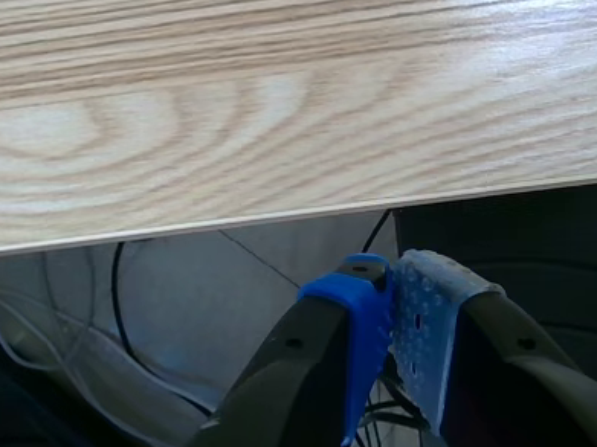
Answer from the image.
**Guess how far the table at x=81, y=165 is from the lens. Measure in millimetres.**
approx. 153 millimetres

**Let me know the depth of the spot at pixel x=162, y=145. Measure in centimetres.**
approx. 15.1 centimetres

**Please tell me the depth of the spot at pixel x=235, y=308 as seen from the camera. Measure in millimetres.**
approx. 892 millimetres

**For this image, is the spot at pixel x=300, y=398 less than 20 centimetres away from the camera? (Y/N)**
Y

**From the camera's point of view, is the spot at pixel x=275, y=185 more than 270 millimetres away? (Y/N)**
N

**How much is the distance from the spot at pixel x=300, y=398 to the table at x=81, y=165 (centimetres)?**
approx. 9.9 centimetres

